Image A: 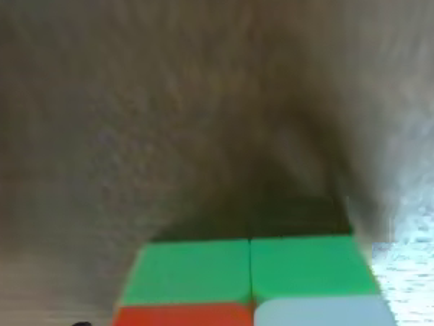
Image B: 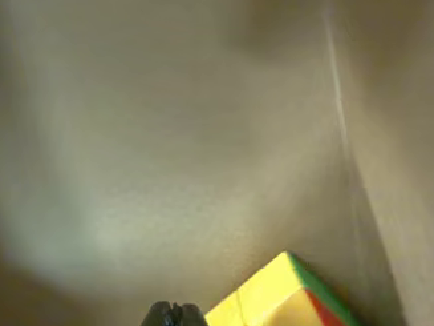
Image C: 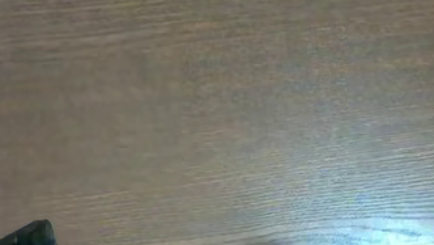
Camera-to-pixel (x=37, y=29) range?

30.0 cm or so.

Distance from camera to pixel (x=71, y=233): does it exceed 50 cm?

no

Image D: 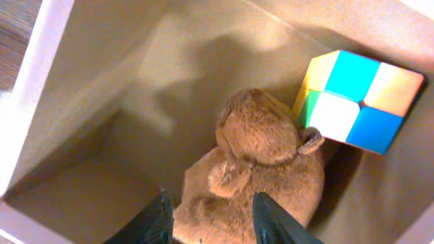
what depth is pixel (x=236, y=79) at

Roughly 18.4 cm.

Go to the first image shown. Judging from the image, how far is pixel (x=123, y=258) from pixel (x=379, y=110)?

Just about 6.8 cm.

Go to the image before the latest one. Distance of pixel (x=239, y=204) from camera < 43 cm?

yes

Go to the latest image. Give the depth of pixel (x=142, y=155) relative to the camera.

20.6 cm from the camera.

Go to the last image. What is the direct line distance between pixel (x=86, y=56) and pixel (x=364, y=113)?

They're about 16.3 cm apart.

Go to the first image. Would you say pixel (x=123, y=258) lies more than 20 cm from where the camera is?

no

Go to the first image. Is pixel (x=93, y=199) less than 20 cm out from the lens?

yes

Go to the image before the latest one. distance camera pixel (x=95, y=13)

The camera is 30.0 cm from pixel (x=95, y=13).

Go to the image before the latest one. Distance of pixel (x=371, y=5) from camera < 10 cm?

no

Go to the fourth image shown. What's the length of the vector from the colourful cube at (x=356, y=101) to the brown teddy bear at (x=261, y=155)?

That's roughly 6.5 cm.

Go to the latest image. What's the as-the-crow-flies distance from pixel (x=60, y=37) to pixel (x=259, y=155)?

Roughly 11.4 cm in a straight line.

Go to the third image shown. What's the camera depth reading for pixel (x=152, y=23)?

About 30.1 cm.

